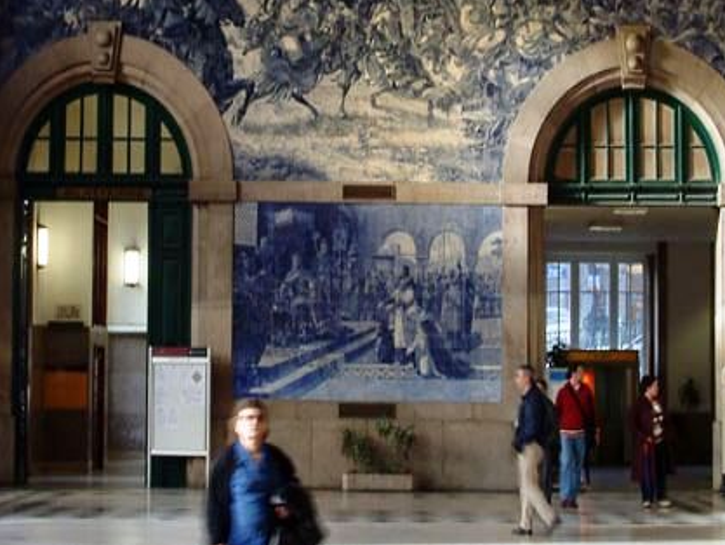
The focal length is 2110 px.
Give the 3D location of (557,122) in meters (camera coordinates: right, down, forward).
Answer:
(2.62, -2.01, 28.36)

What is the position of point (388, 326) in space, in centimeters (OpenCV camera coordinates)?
(35, 72, 2806)

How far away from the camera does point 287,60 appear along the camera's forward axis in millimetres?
28153

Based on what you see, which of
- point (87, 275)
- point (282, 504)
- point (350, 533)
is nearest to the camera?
point (282, 504)

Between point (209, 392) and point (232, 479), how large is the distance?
54.0 ft

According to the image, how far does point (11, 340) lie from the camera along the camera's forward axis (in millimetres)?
28161

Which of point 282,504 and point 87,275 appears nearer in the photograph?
point 282,504

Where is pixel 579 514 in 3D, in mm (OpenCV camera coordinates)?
(2450, 2722, 23875)

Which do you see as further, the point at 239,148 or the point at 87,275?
the point at 87,275

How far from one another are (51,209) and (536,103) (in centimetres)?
1207

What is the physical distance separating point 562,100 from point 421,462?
5.18 metres

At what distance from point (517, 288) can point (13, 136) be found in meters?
7.04

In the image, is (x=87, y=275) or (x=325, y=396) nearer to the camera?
(x=325, y=396)

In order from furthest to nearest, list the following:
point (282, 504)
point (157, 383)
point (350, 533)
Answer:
point (157, 383) > point (350, 533) > point (282, 504)

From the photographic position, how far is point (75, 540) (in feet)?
65.4

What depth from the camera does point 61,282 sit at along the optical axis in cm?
3717

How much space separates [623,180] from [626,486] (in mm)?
4398

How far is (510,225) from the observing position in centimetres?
2816

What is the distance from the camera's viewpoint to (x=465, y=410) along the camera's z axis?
27954 mm

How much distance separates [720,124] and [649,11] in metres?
1.80

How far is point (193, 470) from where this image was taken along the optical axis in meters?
28.0

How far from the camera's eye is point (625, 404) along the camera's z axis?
38.1 m

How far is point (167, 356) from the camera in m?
27.5
